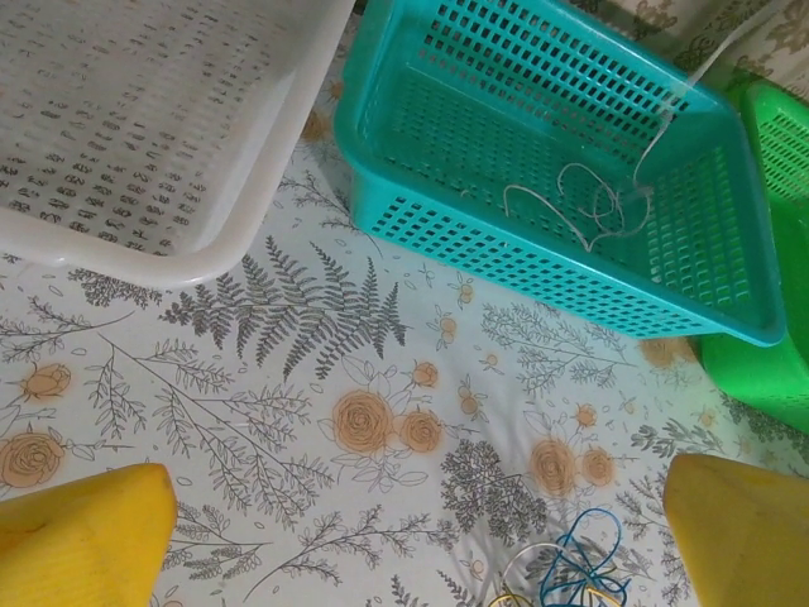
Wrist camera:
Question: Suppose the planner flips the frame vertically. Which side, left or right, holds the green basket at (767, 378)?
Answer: right

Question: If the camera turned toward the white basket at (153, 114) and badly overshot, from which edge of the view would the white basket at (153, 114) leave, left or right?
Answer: right

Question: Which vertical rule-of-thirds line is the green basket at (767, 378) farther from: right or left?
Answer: left

